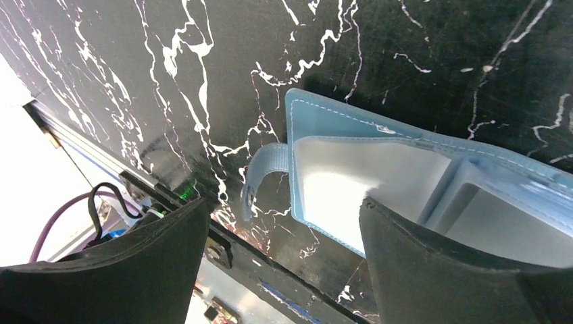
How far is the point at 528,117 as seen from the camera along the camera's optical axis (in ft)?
0.295

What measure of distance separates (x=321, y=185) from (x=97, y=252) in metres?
0.110

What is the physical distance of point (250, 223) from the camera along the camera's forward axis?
0.871 ft

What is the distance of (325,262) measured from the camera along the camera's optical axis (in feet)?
0.759

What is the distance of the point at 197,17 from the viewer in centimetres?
14.2

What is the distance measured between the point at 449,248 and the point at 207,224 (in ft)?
0.352

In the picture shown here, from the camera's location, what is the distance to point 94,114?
1.056ft

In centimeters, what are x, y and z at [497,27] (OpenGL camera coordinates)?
(5.9, 3.8, -8.1)

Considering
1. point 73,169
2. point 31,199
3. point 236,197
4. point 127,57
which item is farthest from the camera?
point 73,169

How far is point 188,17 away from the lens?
0.146 metres

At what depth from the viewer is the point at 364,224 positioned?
13.8 centimetres

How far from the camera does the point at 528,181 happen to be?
0.095 m

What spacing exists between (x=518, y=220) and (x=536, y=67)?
51 mm

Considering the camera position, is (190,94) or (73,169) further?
(73,169)

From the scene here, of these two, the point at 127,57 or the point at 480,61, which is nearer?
the point at 480,61

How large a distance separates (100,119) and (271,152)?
0.811 feet

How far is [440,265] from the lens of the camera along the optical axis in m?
0.071

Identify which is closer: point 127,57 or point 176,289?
point 176,289

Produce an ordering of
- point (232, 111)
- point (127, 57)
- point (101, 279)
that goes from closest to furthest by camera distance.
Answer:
1. point (101, 279)
2. point (232, 111)
3. point (127, 57)

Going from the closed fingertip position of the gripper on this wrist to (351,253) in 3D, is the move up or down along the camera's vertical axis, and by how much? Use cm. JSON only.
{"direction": "down", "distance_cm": 4.2}

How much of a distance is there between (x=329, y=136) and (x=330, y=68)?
3.3cm

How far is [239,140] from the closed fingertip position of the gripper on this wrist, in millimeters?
61

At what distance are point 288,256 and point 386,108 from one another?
18.7 centimetres

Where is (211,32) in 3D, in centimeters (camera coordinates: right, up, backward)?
(-3.7, 6.5, -14.3)

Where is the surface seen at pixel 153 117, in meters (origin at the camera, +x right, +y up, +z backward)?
(-0.111, 0.040, -0.241)

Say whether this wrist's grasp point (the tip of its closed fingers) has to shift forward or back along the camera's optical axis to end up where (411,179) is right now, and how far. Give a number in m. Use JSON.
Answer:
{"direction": "back", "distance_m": 0.028}

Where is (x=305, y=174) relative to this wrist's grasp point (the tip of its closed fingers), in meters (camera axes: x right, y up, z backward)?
(0.012, 0.014, -0.016)
